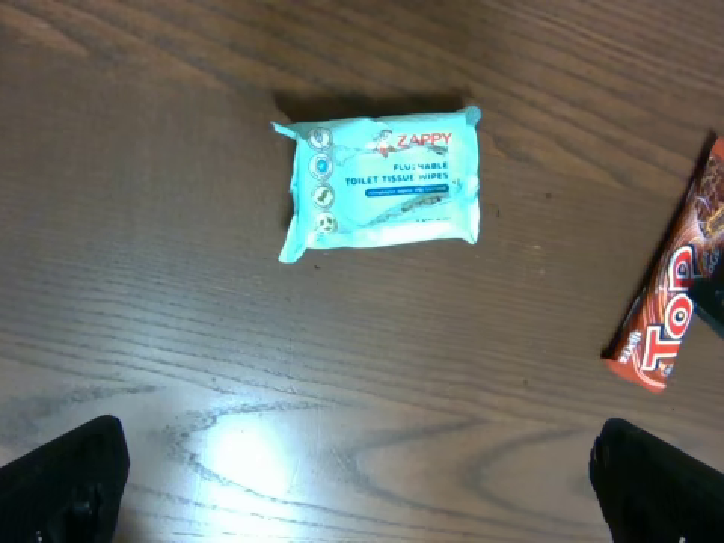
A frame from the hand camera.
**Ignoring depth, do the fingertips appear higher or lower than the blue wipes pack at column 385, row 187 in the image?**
The fingertips are lower in the image.

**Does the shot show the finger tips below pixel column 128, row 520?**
No.

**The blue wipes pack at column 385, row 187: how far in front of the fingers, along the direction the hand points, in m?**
Roughly 0.197 metres ahead of the tips.

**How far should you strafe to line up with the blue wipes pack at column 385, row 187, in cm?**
I'd say 1.7 centimetres right.

